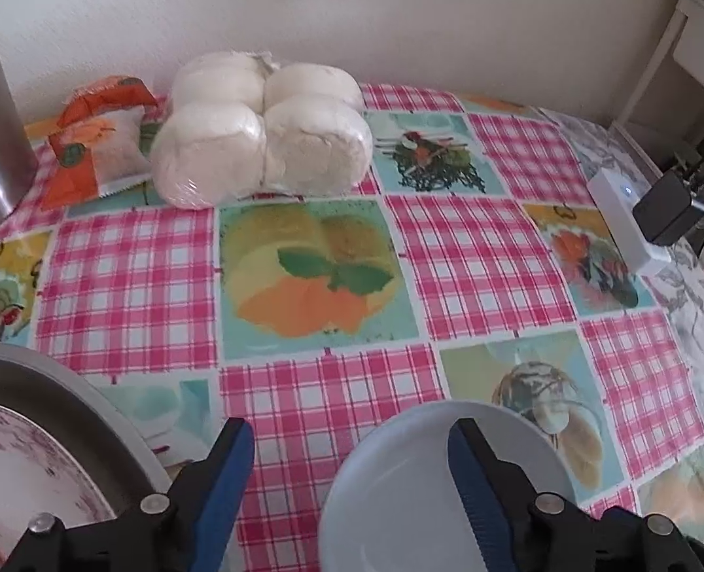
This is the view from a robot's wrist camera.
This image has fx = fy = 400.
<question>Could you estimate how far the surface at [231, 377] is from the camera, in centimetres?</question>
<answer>20.3</answer>
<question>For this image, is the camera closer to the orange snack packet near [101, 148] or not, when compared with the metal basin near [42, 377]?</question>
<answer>no</answer>
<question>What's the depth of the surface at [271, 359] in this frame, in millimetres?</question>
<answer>213</answer>
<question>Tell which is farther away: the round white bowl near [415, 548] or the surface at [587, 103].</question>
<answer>surface at [587, 103]</answer>
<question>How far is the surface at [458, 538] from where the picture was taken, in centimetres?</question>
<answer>14.0</answer>
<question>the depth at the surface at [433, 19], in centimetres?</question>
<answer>37.4</answer>
